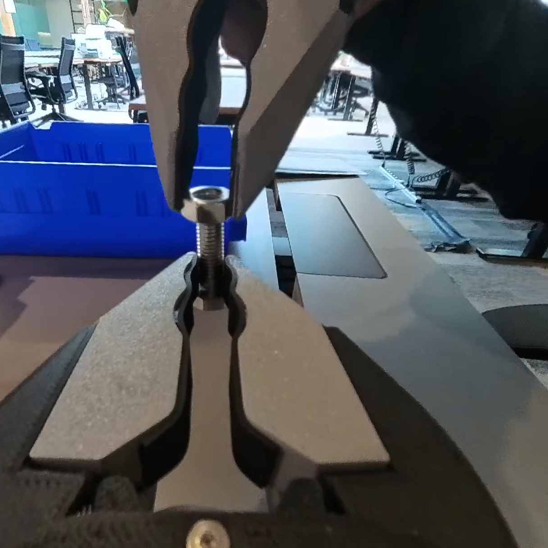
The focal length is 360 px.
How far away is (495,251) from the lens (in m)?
2.299

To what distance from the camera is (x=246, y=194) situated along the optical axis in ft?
0.390

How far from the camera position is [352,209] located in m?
0.567

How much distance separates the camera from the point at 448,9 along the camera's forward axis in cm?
21.7

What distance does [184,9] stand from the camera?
11.4 centimetres

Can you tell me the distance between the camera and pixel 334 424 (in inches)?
2.84

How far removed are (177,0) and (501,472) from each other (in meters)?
0.273

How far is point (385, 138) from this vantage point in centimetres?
464.8

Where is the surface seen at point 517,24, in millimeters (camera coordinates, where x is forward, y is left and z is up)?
(240, -131, 140)

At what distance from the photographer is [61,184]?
309mm

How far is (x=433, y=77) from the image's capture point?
244 mm

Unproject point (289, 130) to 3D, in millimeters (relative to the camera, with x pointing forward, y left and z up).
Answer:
(117, -3, 44)

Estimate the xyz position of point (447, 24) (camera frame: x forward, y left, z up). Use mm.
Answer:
(222, -88, 133)
